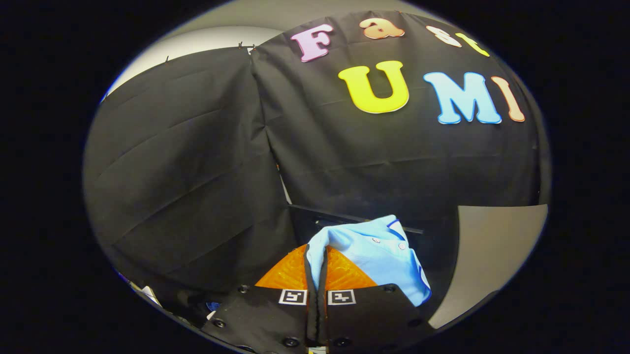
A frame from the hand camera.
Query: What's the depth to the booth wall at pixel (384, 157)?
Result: 0.752m
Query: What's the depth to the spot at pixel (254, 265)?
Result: 0.803m
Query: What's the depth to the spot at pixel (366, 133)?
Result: 0.747m
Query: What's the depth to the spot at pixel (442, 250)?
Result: 0.701m
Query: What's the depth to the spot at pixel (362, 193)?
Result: 0.864m
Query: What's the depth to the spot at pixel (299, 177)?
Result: 0.897m
